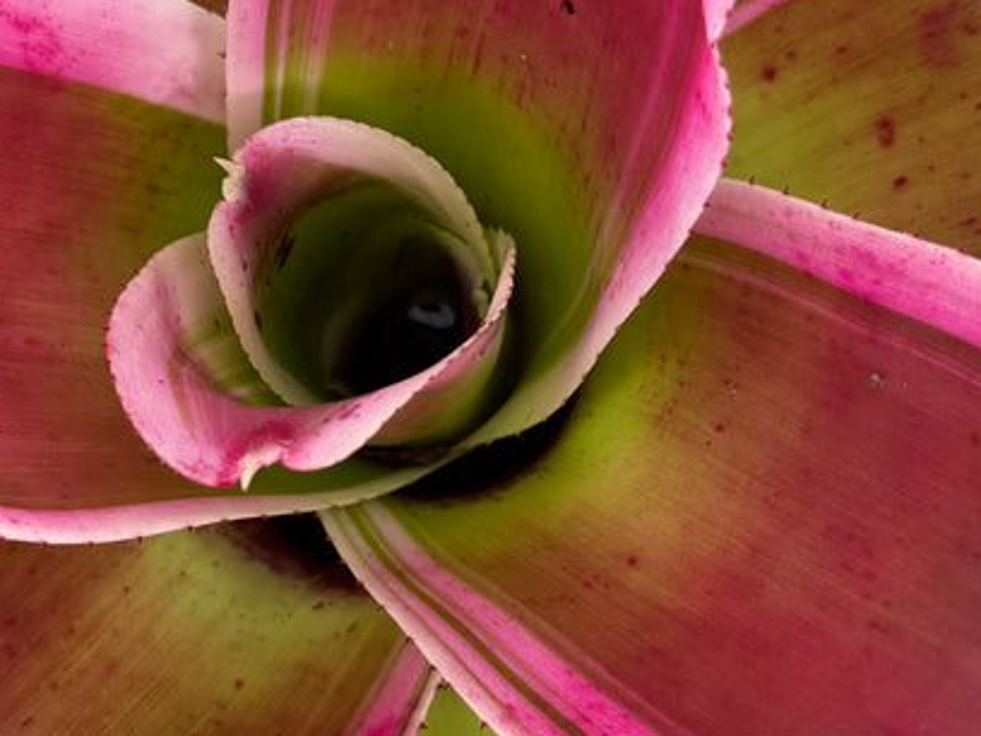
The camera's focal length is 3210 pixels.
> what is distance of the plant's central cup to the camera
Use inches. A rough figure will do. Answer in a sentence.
Along the camera's viewing axis, the plant's central cup is 14 in out.
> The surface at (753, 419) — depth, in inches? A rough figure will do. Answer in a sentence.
The surface at (753, 419) appears at a camera distance of 12 in.
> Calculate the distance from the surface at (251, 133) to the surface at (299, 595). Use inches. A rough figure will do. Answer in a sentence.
Taking depth into account, the surface at (251, 133) and the surface at (299, 595) are 2 in apart.
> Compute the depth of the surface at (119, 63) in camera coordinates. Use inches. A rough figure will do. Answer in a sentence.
The depth at the surface at (119, 63) is 13 in.
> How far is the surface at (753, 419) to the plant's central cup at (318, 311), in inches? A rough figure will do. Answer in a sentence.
The distance separating the surface at (753, 419) and the plant's central cup at (318, 311) is roughly 2 in.
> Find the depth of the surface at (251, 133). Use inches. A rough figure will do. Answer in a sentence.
From the lens, the surface at (251, 133) is about 13 in away.
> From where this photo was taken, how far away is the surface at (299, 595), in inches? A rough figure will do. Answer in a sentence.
The distance between the lens and the surface at (299, 595) is 14 in.
